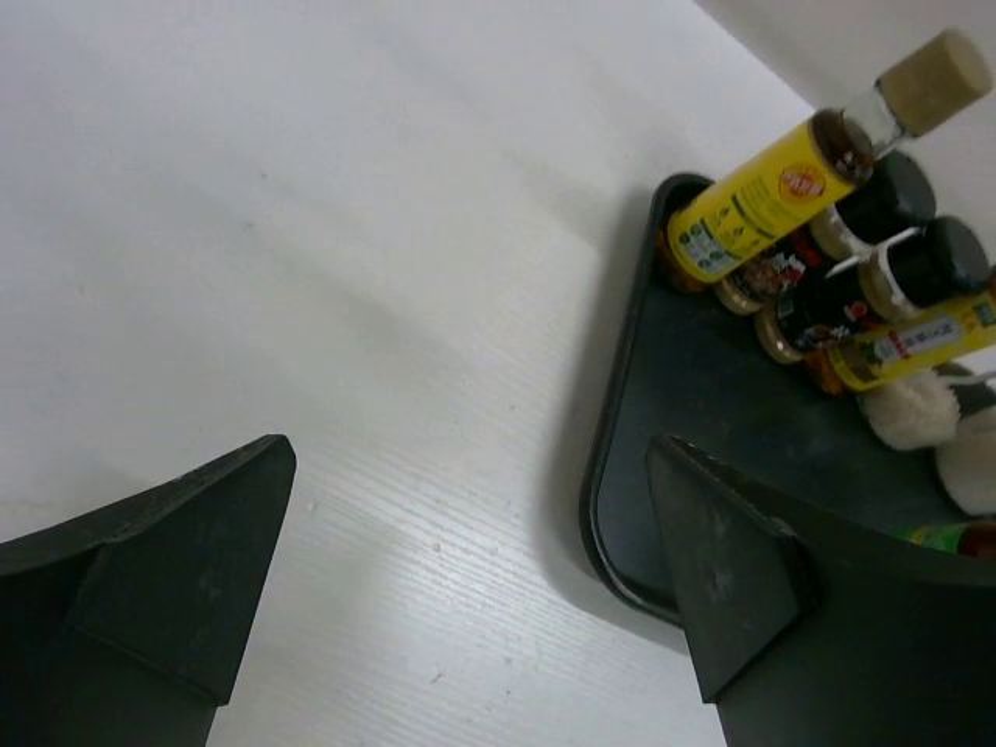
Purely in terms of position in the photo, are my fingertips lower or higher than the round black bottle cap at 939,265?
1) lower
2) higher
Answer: 1
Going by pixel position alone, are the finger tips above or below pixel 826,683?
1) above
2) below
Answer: 1
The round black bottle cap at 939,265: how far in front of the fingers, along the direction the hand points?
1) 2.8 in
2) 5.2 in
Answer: 2
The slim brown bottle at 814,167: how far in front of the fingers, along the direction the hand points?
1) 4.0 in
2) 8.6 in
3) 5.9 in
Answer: 3
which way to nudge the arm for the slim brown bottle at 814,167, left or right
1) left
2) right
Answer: 2
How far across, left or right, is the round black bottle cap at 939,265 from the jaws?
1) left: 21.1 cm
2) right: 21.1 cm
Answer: 2
